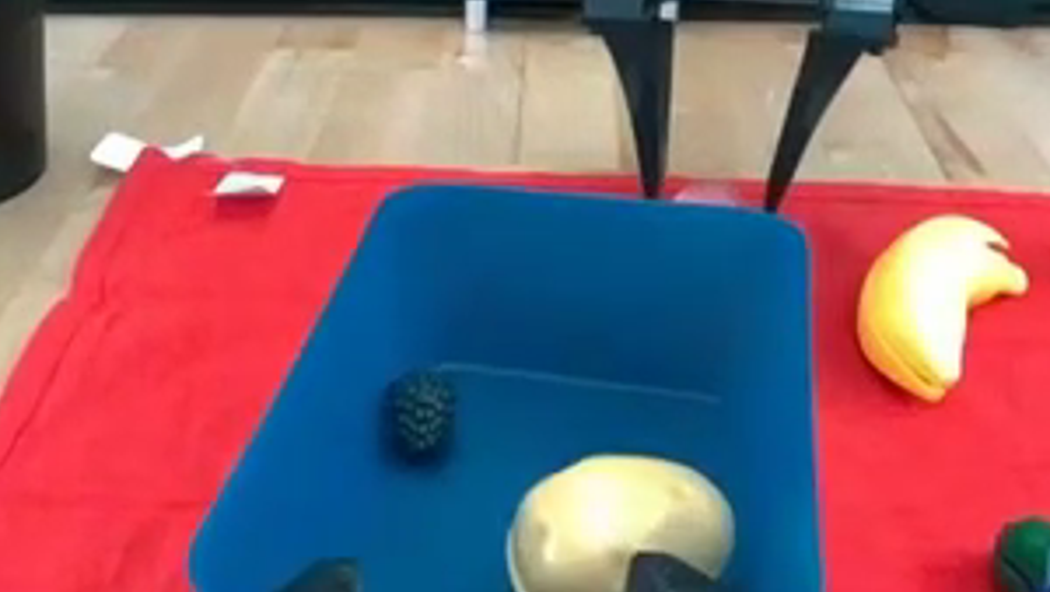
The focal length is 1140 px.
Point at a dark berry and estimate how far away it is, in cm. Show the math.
Position in the image: (421, 397)
Opposite edges: (420, 373), (420, 464)
Apparent size = 464 - 373 = 91 px
Actual size ≈ 2.8 cm
Distance = focal length × actual size / apparent size = 1140 × 2.8 / 91 = 35.1 cm
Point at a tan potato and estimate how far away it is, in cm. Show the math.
Position in the image: (621, 506)
Opposite edges: (516, 591), (709, 484)
Apparent size = √((709 - 516)² + (591 - 484)²) = 221 px
Actual size ≈ 5.5 cm
Distance = focal length × actual size / apparent size = 1140 × 5.5 / 221 = 28.4 cm
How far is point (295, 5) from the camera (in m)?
0.677
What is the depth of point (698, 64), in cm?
59.5
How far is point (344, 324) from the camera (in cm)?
31.2
